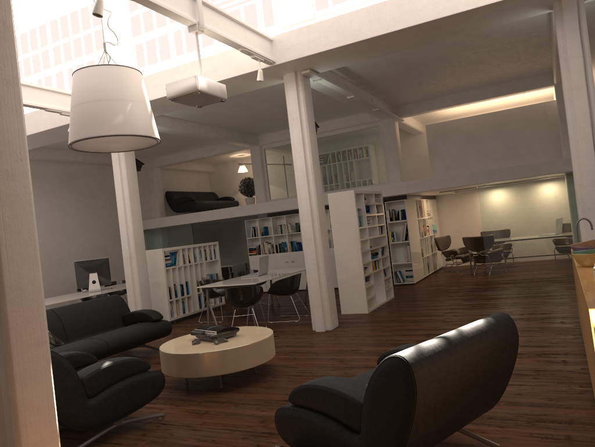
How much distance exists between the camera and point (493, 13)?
26.5ft

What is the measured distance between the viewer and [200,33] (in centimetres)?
739

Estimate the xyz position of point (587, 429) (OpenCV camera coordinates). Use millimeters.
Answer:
(2485, 1767, 4421)

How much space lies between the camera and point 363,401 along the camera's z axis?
3.51m

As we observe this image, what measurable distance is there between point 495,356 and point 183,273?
1047 centimetres

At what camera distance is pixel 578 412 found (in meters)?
4.79

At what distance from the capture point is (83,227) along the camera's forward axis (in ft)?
55.9

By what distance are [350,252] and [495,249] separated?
4940 millimetres

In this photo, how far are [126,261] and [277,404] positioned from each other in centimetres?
720

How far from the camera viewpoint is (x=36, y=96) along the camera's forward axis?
1033 cm

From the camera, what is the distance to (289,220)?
17.0 meters

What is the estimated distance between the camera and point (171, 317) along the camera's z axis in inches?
501

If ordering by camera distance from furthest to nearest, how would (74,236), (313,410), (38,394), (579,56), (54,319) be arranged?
(74,236), (54,319), (579,56), (38,394), (313,410)

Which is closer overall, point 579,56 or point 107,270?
point 579,56

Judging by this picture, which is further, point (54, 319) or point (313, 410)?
point (54, 319)

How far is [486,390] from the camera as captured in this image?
391 centimetres

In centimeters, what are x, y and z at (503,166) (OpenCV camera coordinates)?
(590, -164, 1476)

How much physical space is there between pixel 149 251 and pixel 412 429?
10.6 m

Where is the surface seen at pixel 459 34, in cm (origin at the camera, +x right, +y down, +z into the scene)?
(279, -325, 887)

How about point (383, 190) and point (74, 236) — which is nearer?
point (383, 190)

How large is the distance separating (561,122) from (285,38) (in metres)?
8.42

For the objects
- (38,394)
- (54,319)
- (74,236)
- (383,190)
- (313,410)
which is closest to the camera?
(313,410)

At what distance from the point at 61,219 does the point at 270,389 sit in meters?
12.3
